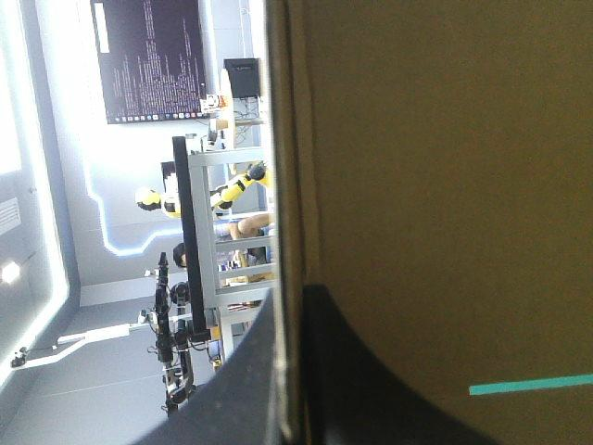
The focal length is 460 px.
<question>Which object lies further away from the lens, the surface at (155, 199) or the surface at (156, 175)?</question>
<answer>The surface at (156, 175)</answer>
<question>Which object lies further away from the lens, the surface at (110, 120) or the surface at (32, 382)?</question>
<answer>The surface at (110, 120)</answer>
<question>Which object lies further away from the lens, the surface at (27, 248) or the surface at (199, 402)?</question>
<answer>The surface at (27, 248)</answer>
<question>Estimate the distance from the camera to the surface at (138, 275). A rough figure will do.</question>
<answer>5.0 metres</answer>
